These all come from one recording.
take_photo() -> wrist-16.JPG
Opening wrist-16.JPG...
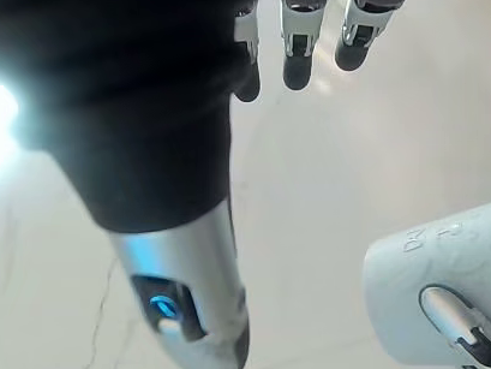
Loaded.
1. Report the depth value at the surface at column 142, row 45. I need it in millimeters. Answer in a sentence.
It's about 51 mm away.
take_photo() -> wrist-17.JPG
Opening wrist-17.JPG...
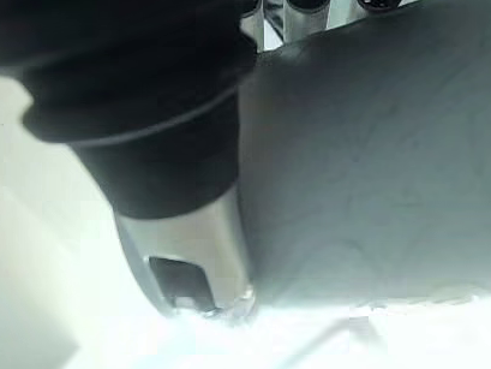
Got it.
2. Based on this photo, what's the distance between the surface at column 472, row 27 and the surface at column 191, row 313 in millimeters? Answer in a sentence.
I'd say 92 mm.
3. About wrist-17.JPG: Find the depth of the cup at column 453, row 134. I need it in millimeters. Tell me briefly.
Roughly 77 mm from the viewpoint.
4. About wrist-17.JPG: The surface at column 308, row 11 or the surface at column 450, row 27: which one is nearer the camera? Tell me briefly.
Going with the surface at column 450, row 27.
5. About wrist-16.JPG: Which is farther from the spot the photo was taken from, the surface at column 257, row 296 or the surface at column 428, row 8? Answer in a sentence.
The surface at column 257, row 296 is the farther one.
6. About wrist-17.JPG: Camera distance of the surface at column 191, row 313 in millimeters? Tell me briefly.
Depth: 84 mm.
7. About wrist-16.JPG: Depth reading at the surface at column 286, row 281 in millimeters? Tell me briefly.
Roughly 728 mm.
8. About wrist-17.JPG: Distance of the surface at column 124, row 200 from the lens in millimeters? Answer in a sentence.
Its depth is about 64 mm.
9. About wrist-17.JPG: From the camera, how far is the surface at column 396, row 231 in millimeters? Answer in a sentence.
It's 84 mm away.
